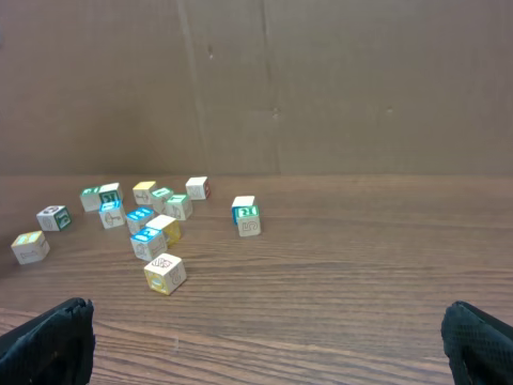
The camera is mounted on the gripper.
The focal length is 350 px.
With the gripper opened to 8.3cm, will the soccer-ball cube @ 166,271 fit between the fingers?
Yes
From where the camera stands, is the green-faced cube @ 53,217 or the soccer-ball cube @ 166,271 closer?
The soccer-ball cube
